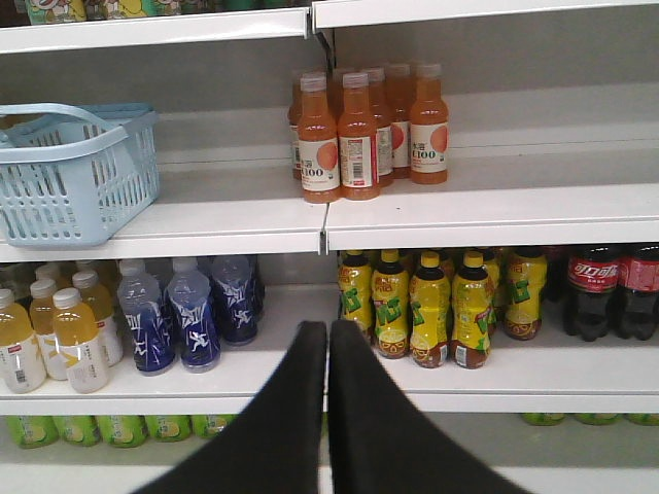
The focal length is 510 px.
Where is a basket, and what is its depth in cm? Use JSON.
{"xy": [78, 172], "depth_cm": 68.0}
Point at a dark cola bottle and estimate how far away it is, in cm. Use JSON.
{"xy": [593, 262], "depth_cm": 86.2}
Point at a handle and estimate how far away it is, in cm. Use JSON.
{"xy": [58, 108], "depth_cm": 64.8}
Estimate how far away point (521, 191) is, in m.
0.815
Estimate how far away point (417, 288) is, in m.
0.842
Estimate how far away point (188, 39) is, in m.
0.632
